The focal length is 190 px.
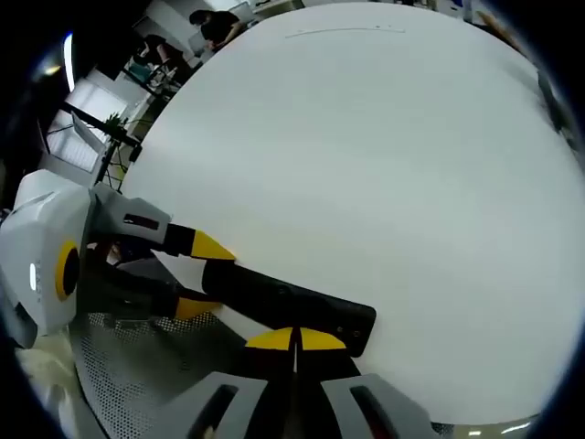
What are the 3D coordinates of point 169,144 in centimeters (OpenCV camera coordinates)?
(-26.6, -19.4, 31.5)

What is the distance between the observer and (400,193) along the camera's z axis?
0.420 feet

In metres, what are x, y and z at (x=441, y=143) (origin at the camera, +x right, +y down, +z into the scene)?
(0.132, -0.082, 0.120)

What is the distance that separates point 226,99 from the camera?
0.27 meters

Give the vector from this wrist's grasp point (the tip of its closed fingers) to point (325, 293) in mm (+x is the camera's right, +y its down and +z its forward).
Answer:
(11, -13, 6)

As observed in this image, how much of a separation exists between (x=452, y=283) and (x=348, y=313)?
0.08 meters

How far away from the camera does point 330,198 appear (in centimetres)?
15.0

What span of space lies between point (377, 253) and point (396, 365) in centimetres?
8.5

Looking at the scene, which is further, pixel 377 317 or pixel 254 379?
pixel 377 317

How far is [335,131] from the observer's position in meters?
0.16

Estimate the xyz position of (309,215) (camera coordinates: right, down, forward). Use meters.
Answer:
(0.012, -0.016, 0.153)

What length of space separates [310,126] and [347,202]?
9.5 centimetres

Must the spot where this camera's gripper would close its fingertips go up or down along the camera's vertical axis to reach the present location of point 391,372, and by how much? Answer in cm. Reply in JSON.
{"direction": "down", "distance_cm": 4.4}

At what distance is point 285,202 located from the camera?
0.16 m

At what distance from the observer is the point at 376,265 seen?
125 millimetres

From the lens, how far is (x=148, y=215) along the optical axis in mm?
105

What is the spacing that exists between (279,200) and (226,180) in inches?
3.10

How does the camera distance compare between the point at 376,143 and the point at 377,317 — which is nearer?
the point at 377,317

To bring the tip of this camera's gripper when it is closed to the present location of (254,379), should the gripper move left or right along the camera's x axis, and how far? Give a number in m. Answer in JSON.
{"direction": "left", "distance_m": 0.025}

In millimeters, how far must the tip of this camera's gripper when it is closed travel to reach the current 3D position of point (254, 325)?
54

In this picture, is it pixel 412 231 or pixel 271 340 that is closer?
pixel 271 340

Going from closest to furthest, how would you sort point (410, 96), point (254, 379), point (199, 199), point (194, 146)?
point (254, 379)
point (410, 96)
point (199, 199)
point (194, 146)

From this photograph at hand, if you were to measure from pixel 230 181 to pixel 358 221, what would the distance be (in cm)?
14.1

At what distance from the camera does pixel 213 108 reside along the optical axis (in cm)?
27.5

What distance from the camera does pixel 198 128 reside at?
0.895 ft

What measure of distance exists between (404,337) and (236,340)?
14.2 cm

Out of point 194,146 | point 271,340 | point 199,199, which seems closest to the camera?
point 271,340
